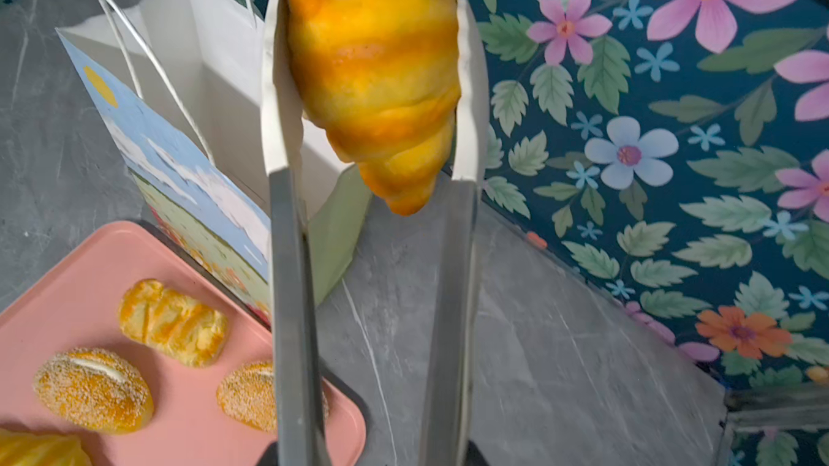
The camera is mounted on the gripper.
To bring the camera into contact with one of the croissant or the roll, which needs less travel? The croissant
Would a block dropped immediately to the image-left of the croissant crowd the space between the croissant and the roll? Yes
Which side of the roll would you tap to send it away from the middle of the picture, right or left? Right
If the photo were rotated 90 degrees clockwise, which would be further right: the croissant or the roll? The croissant
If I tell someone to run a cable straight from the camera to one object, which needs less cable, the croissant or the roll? The croissant
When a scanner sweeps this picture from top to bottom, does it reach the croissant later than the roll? No
